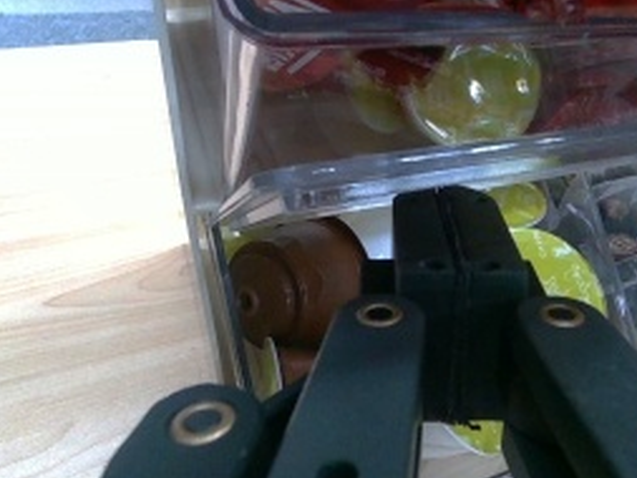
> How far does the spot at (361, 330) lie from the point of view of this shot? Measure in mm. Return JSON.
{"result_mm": 75}
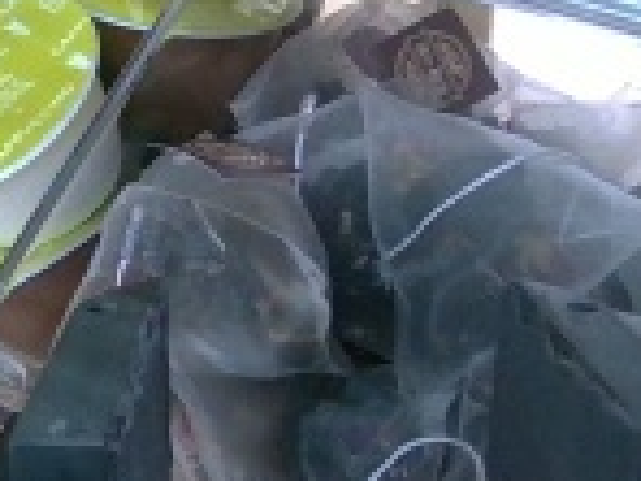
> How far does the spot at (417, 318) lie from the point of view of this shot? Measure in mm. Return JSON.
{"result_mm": 171}
